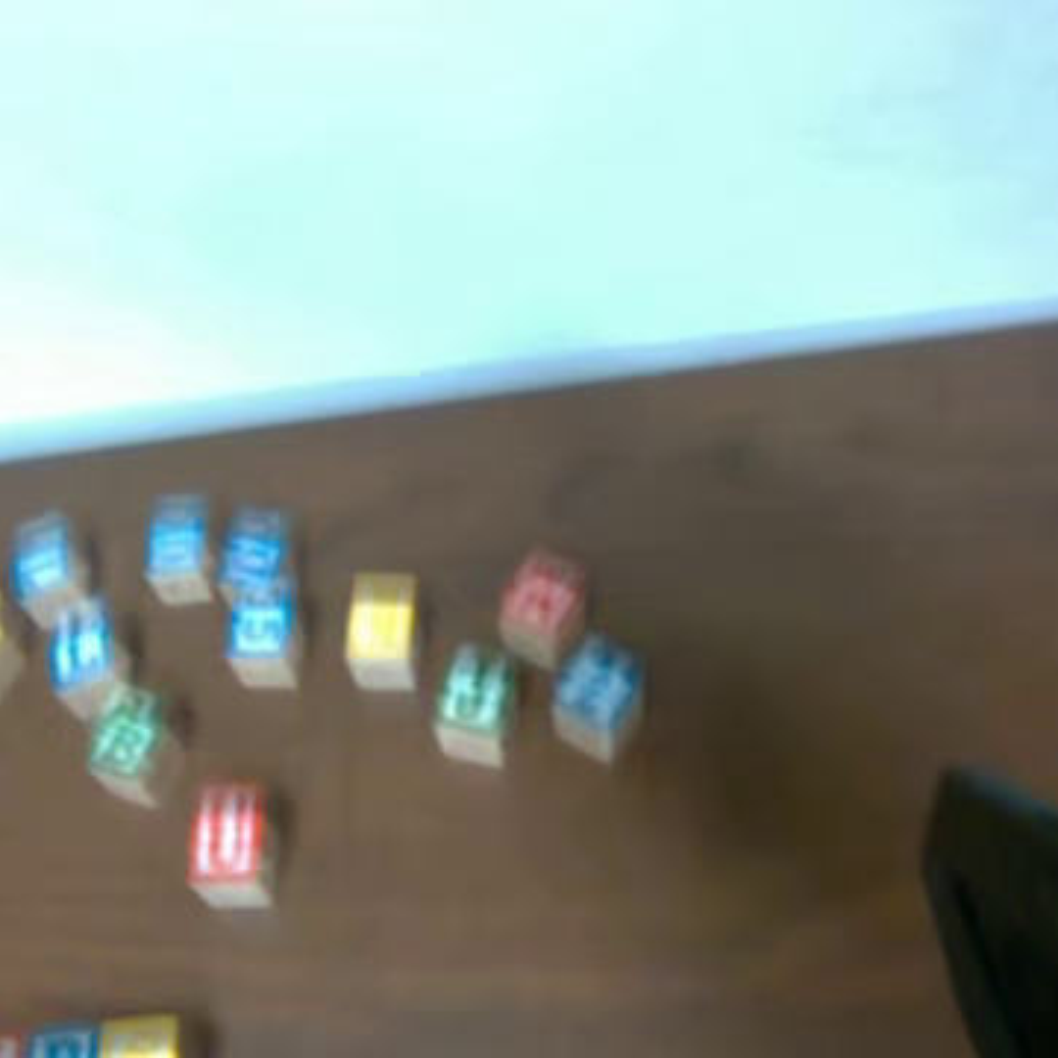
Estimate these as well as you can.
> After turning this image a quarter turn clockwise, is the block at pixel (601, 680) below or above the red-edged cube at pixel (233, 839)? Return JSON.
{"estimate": "below"}
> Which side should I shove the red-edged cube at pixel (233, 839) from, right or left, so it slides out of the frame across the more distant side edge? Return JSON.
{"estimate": "left"}
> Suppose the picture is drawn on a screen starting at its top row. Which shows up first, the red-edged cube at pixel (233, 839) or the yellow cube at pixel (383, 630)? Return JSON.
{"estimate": "the yellow cube"}
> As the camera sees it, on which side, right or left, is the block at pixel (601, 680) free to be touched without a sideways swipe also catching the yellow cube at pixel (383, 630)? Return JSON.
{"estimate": "right"}
